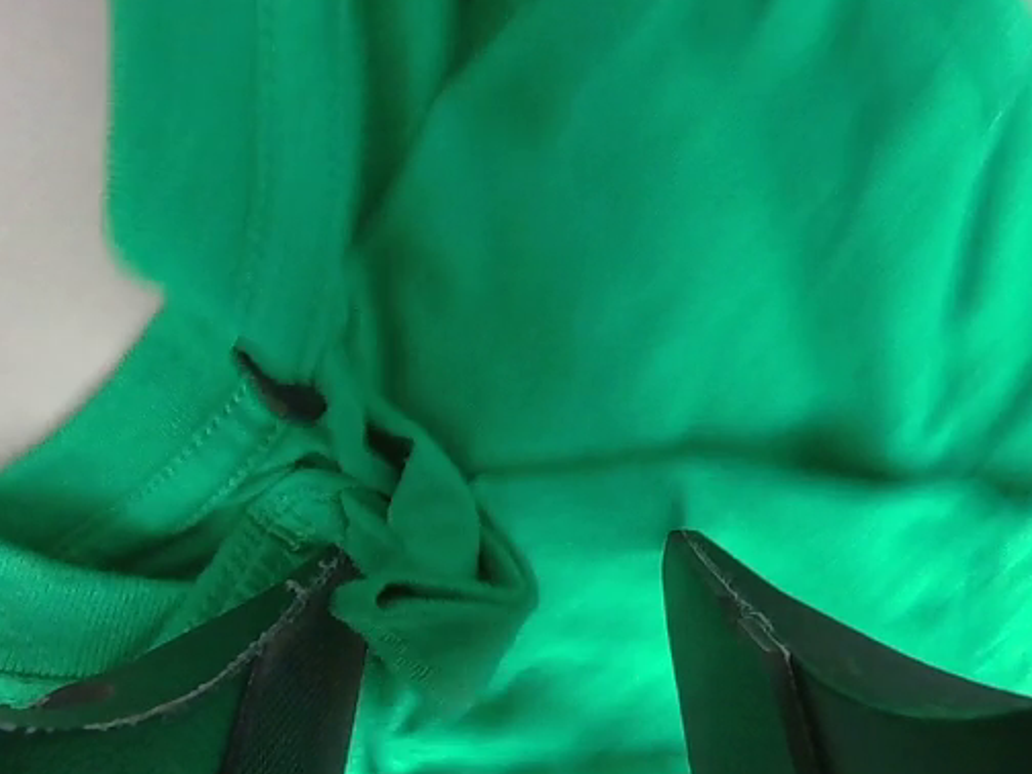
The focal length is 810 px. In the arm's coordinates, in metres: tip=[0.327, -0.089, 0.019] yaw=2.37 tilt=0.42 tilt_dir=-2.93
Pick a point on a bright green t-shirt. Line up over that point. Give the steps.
Bright green t-shirt: pixel (705, 261)
Going straight down, the gripper lands at: (524, 547)
Offset right in the image ≈ 0.030 m
Offset up in the image ≈ 0.053 m
Image right, in the arm's axes = (cos(yaw), sin(yaw)) = (cos(2.37), sin(2.37)) = (-0.717, 0.697)
Image up, in the arm's axes = (-sin(yaw), cos(yaw)) = (-0.697, -0.717)
Move = offset right * image right + offset up * image up = 0.030 * (-0.717, 0.697) + 0.053 * (-0.697, -0.717) = (-0.058, -0.017) m
Goal = tip + move = (0.327, -0.089) + (-0.058, -0.017) = (0.269, -0.106) m
Distance to move = sqrt((-0.058)^2 + (-0.017)^2) = 0.060 m
Lined up to begin with (within 0.02 m)? 0.060 >= 0.02, so no
